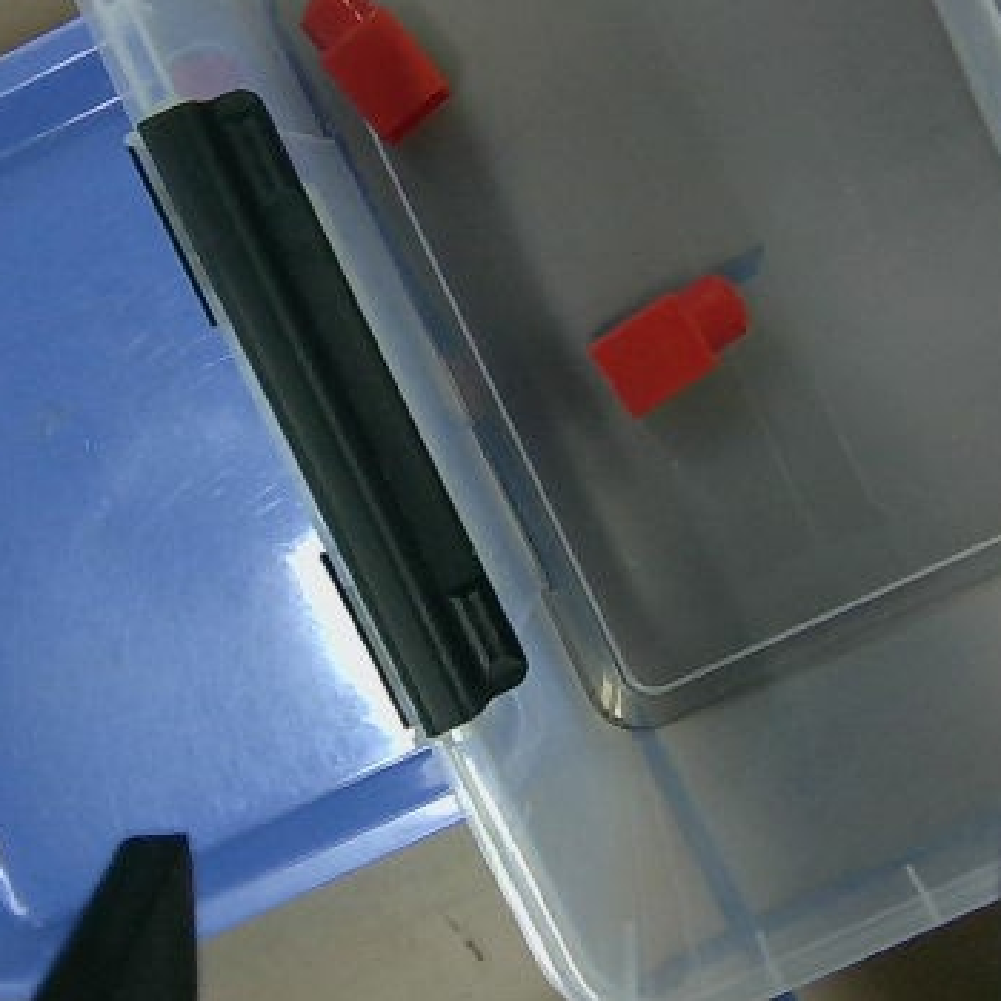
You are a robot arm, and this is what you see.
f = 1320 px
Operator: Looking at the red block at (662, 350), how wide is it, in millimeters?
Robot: 32mm
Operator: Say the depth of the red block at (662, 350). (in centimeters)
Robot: 48.2cm
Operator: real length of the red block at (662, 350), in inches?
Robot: 2.3in
